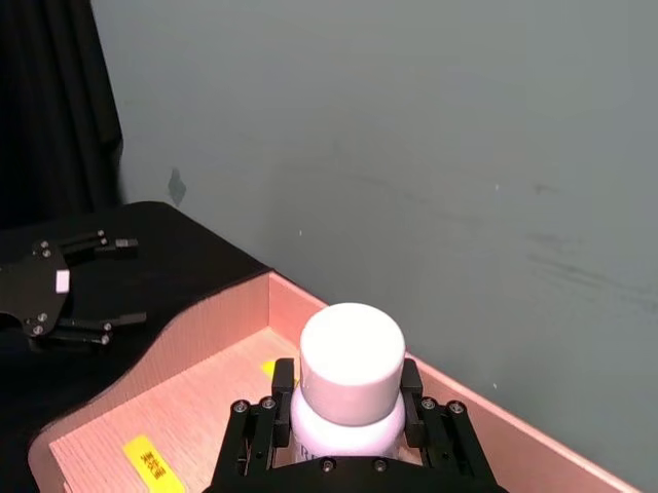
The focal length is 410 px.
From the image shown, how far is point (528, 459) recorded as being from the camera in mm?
214

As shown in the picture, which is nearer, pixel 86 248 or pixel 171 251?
pixel 86 248

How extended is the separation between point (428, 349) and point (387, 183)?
0.191 m

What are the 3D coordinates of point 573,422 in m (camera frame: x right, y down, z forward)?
(0.222, 0.158, 0.361)

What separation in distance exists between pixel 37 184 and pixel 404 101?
2.751 feet

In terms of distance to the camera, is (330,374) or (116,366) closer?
(330,374)

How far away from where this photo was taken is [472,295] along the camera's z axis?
15.54 inches

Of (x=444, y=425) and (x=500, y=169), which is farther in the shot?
(x=500, y=169)

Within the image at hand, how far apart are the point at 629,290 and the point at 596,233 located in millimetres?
48

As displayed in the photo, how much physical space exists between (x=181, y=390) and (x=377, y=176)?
0.280 m

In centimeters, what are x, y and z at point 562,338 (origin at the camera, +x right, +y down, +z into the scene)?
(20.3, 7.9, 34.5)

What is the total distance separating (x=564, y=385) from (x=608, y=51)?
270 millimetres

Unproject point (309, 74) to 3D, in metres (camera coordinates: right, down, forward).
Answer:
(-0.019, -0.195, 0.456)

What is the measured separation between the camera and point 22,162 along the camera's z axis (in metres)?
0.840

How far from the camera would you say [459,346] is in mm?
423

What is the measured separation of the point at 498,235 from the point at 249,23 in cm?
39.3

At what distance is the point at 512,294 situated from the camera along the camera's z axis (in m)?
0.366

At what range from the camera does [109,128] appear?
84.6cm

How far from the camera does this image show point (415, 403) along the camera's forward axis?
14.4cm

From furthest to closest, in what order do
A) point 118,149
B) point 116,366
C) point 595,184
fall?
1. point 118,149
2. point 116,366
3. point 595,184

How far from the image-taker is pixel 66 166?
0.829m

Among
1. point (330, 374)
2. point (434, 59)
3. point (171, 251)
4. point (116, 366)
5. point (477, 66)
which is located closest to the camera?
point (330, 374)

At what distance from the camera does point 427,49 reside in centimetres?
35.4
